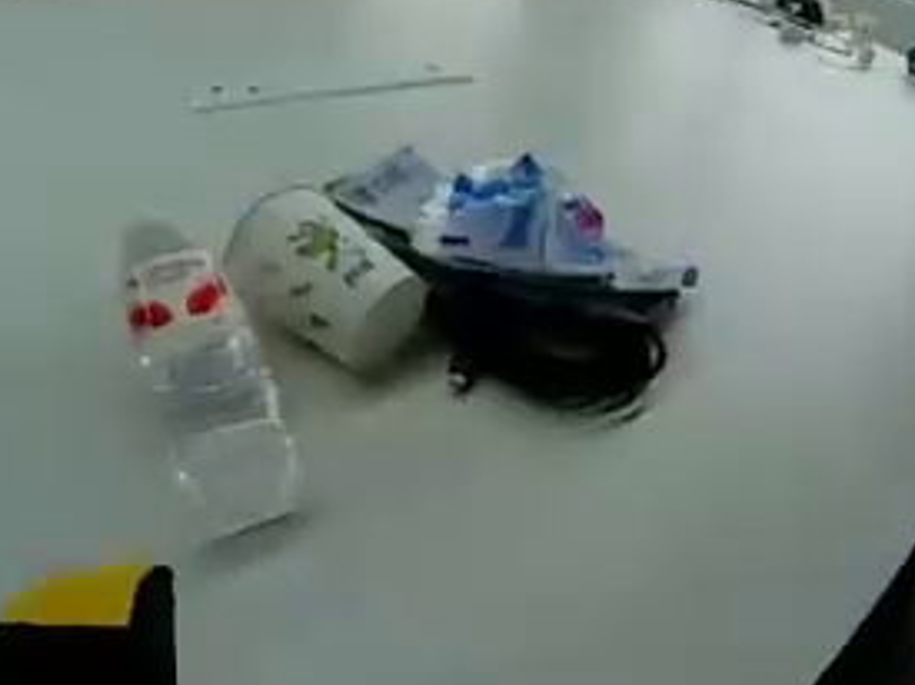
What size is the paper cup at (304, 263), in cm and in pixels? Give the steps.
Real size ≈ 9.4 cm
Edges: (244, 223), (408, 332)
Apparent size = √((408 − 244)² + (332 − 223)²) = 197 px
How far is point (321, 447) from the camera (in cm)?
28.4
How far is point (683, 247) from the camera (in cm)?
50.5
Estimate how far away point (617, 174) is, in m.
0.584
